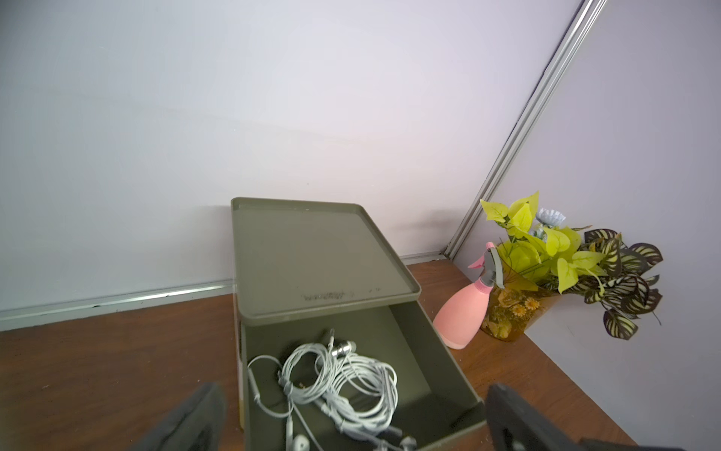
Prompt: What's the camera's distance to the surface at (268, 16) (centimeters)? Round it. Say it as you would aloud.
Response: thirty centimetres

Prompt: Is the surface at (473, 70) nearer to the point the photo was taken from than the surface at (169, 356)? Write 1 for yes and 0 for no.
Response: 0

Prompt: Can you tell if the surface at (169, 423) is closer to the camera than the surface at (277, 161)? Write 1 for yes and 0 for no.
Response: 1

